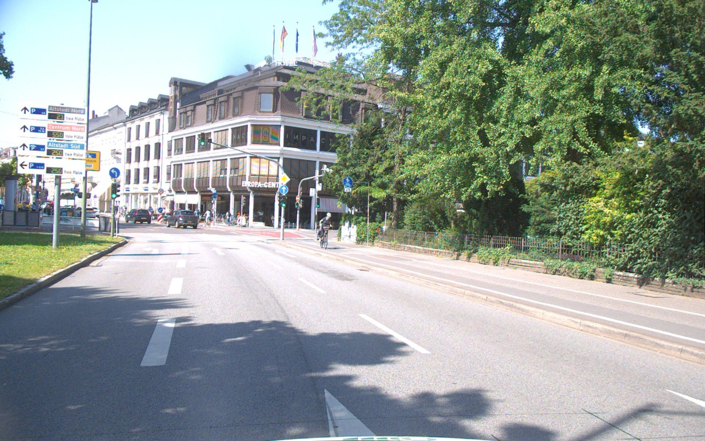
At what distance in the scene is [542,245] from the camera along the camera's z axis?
1914 cm

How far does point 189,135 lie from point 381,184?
4853 cm

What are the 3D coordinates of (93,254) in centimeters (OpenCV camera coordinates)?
(-919, 125, 2055)

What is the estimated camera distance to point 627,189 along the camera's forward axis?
49.9 ft

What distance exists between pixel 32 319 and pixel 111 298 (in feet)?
7.52

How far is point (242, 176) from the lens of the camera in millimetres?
65002

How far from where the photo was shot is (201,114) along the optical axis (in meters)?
75.3

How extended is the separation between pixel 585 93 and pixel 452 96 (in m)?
5.21

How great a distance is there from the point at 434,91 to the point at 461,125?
168 cm

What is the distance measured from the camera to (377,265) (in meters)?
19.9

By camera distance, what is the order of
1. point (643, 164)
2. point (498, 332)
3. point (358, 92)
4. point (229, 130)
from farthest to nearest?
point (229, 130)
point (358, 92)
point (643, 164)
point (498, 332)

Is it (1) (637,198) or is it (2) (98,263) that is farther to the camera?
(2) (98,263)

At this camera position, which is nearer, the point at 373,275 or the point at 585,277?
the point at 585,277

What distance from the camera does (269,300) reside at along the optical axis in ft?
36.3

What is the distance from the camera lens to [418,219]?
29.0 metres

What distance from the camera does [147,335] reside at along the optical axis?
7.69 m

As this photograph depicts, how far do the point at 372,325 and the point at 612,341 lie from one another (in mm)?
3407

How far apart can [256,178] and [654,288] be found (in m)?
53.0

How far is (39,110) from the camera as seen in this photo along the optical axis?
20.5 meters

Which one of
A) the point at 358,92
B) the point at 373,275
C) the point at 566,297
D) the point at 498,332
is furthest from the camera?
the point at 358,92

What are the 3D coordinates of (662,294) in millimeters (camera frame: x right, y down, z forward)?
(6719, 1635, 13076)

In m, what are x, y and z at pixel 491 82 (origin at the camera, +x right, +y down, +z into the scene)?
(4.54, -4.37, 20.19)
